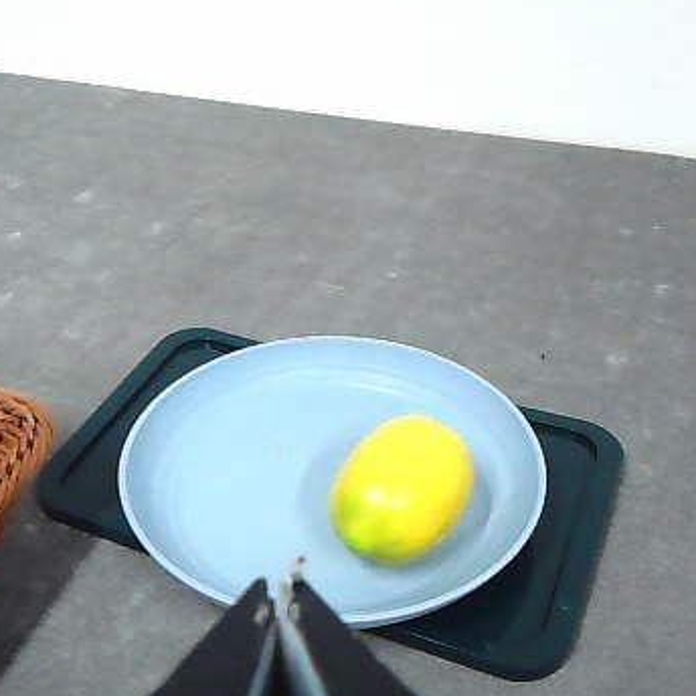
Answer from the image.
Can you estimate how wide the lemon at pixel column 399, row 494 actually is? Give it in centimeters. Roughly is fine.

Something like 7 cm.

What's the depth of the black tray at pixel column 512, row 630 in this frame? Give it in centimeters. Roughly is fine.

The black tray at pixel column 512, row 630 sits about 38 cm away.

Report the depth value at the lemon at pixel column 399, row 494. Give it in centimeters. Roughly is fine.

The camera is 38 cm from the lemon at pixel column 399, row 494.

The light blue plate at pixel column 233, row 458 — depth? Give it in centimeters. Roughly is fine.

Maybe 47 cm.

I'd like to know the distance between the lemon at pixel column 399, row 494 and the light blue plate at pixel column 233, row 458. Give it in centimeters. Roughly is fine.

My estimate is 11 cm.

